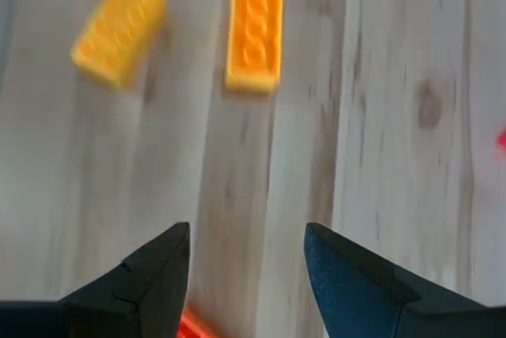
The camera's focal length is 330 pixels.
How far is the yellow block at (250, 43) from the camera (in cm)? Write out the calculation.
True span ≈ 3.1 cm
Edge pixels: (229, 42), (280, 46)
Apparent span = √((280 − 229)² + (46 − 42)²) = 51 px
Depth = focal length × true span ÷ apparent span = 330 × 3.1 ÷ 51 = 20.1 cm
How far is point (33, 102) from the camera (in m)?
0.20
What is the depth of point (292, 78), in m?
0.22
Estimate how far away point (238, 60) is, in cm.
19.6
